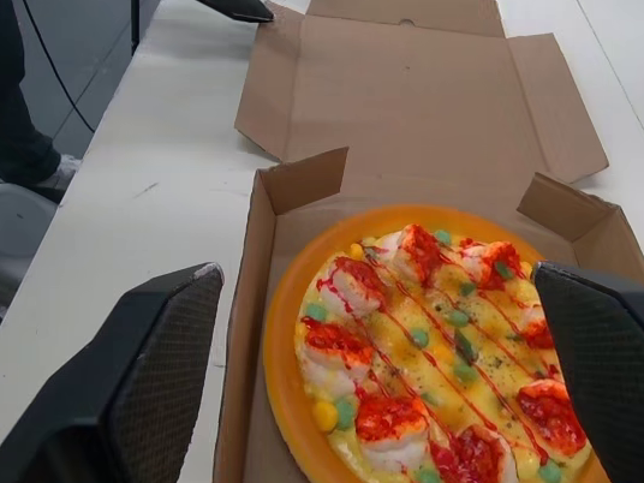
Is the gap between the camera and the spot at <413, 114> smaller than 10 cm? No.
Is the gap between the camera and the spot at <106, 258> smaller than 10 cm? No.
Is the gap between the camera and the spot at <519, 347> smaller than 16 cm? No.
Is the gap between the camera and the spot at <620, 160> smaller than 59 cm? Yes.
Is the gap between the camera and the spot at <419, 54> smaller than 30 cm? No.
Is the gap between the camera and the spot at <242, 482> smaller than 40 cm? Yes.
